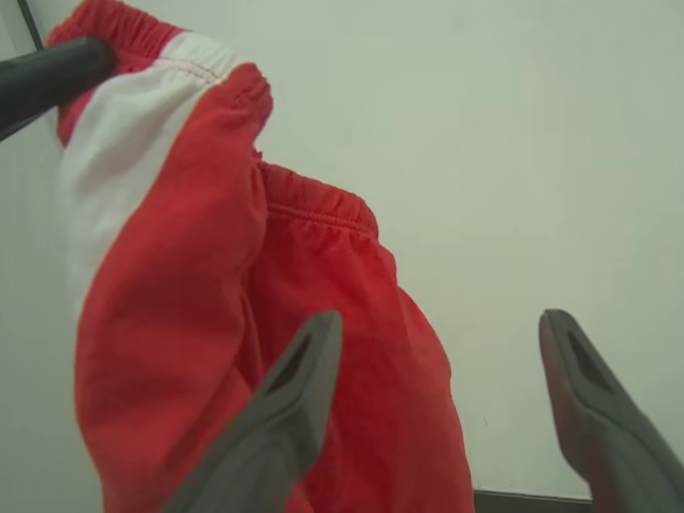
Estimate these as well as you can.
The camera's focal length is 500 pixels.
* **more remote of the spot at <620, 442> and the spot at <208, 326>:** the spot at <208, 326>
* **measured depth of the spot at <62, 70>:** 6 inches
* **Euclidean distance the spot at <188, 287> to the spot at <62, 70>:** 3 inches
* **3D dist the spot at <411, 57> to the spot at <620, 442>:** 21 inches
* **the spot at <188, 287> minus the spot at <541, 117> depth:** -13 inches
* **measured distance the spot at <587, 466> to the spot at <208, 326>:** 4 inches
